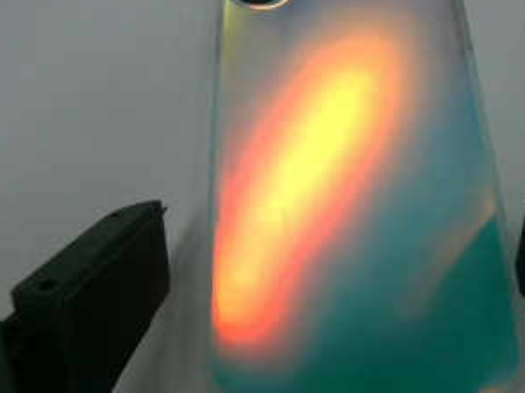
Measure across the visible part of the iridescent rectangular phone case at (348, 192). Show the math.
Physical span ≈ 8.0 cm
Edges: (211, 192), (497, 192)
Span in pixels = 497 - 211 = 286 px
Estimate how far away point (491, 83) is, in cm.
11.6
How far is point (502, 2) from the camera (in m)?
0.125
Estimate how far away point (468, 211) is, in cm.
10.6
